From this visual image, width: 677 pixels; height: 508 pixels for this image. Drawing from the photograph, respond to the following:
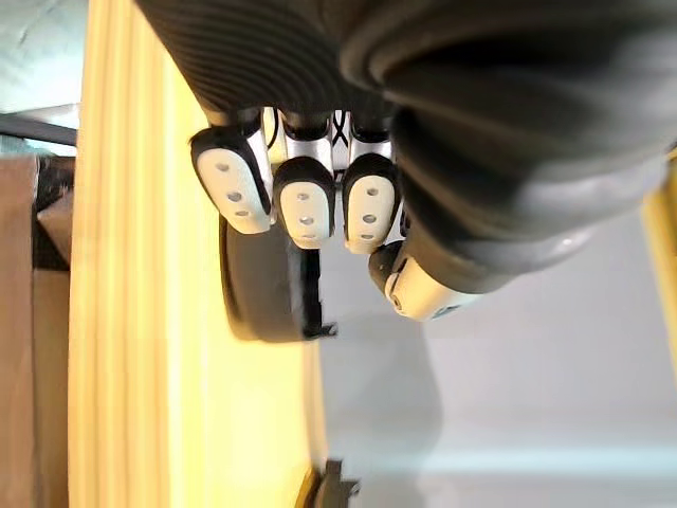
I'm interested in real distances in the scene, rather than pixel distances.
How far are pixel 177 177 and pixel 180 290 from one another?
55mm

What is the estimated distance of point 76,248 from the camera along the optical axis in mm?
148

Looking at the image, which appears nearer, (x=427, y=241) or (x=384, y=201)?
(x=427, y=241)

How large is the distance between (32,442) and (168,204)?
0.14m

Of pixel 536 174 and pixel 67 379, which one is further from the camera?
pixel 67 379

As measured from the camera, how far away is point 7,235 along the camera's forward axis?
17.8 cm

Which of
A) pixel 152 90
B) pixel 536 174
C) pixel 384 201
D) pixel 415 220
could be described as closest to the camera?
pixel 536 174

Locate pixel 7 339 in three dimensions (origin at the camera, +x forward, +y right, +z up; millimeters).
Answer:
(169, -183, -41)

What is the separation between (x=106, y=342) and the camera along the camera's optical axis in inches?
5.47

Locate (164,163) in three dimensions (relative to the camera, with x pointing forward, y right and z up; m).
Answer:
(0.154, -0.088, 0.048)

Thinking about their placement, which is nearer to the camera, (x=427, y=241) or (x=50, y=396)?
(x=427, y=241)

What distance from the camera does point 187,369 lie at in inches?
5.82

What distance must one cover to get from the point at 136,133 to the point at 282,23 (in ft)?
0.46

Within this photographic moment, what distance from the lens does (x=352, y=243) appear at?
0.12 meters

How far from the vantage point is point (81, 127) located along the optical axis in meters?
0.16

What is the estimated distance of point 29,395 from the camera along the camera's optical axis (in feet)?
0.54

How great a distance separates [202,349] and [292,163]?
0.11 meters

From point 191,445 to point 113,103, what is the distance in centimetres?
16.9

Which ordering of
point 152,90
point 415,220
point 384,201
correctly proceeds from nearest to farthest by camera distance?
point 415,220
point 384,201
point 152,90

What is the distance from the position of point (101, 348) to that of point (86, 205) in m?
0.07

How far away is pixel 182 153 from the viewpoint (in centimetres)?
16.1

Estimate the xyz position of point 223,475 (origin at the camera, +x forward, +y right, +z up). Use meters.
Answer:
(0.183, -0.071, -0.122)

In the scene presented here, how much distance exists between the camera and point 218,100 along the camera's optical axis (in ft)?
0.25
